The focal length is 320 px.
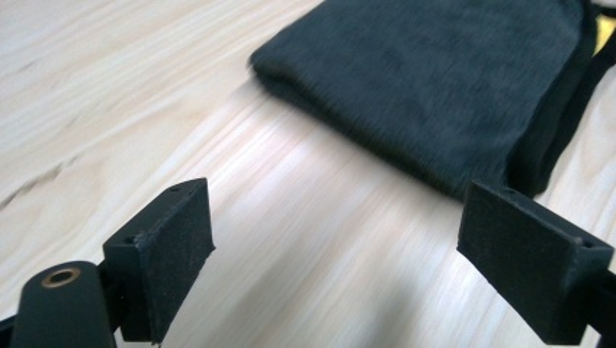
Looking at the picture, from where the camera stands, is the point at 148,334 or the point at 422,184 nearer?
the point at 148,334

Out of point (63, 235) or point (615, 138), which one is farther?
point (615, 138)

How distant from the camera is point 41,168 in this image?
148mm

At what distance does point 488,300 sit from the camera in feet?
0.401

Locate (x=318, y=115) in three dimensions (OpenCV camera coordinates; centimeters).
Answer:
(0.6, -3.1, 16.5)

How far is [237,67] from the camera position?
18.7cm

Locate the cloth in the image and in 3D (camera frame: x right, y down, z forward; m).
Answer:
[436, 87], at (0.068, -0.046, 0.167)

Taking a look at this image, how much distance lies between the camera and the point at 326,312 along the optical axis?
119 millimetres

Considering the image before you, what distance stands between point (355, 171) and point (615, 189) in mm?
123

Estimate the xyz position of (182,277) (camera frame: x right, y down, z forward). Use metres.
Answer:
(-0.032, 0.026, 0.079)

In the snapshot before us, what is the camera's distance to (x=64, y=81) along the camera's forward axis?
178mm

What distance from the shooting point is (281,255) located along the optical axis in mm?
130

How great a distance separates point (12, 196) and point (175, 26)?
0.438 ft

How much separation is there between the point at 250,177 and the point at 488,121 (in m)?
0.122

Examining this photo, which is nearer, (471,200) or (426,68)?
(471,200)

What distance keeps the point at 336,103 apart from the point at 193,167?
0.076 meters

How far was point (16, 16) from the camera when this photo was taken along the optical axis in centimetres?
20.9

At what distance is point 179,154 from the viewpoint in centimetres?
15.5
